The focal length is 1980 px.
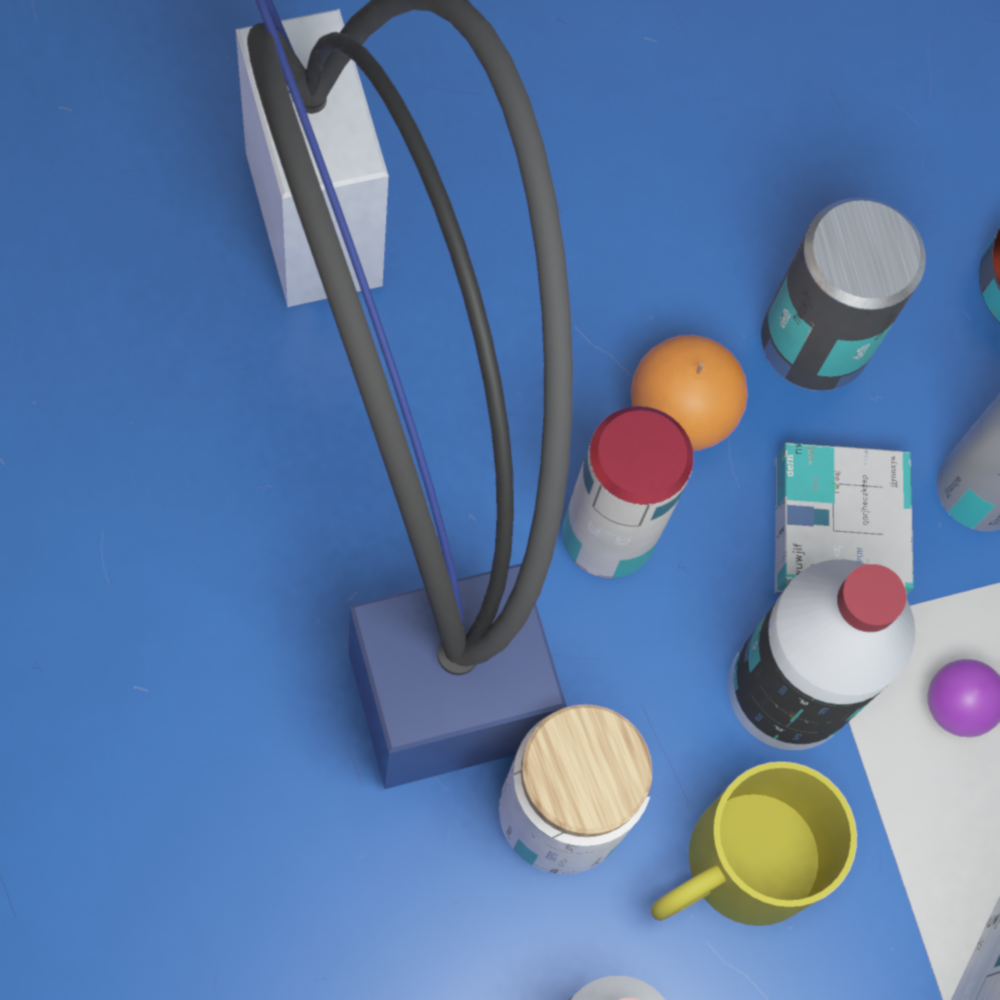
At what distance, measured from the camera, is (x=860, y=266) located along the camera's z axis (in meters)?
1.053

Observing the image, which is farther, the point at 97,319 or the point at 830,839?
the point at 97,319

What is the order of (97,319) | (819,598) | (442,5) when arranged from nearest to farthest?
1. (442,5)
2. (819,598)
3. (97,319)

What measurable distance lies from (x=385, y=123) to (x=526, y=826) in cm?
45.1

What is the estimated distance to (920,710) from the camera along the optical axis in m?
1.101

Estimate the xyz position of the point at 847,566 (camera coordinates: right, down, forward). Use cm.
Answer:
(17.1, 3.3, 97.6)

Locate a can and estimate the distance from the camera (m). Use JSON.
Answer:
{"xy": [842, 293], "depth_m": 1.048}

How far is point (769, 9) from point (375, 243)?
323mm

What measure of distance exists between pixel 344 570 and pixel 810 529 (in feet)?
0.853

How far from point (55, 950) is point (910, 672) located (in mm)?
486

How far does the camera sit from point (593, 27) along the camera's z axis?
48.48 inches

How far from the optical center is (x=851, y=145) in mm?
1218

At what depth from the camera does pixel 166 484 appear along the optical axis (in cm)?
111.1

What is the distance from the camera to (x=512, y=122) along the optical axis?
843mm

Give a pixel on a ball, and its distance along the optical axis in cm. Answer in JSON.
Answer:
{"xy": [965, 698], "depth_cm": 106.2}

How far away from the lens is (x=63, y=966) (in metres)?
1.020

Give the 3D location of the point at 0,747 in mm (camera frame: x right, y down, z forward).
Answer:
(-266, 132, 1055)

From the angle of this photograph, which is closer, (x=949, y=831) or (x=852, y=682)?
(x=852, y=682)

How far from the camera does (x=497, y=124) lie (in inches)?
47.38
